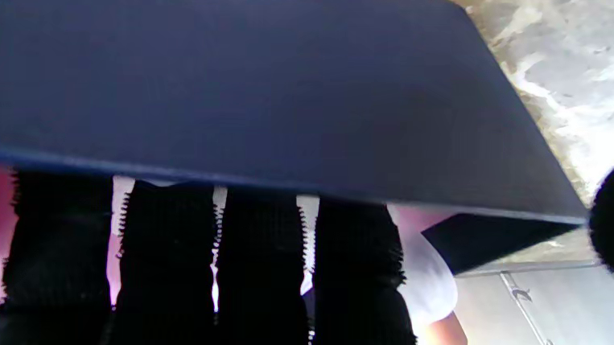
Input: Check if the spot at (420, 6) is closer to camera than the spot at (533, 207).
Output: Nope.
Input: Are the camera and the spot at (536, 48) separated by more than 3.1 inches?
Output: Yep.
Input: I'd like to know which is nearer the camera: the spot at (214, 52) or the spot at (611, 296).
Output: spot at (214, 52)
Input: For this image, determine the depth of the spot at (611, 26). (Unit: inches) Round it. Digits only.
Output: 7
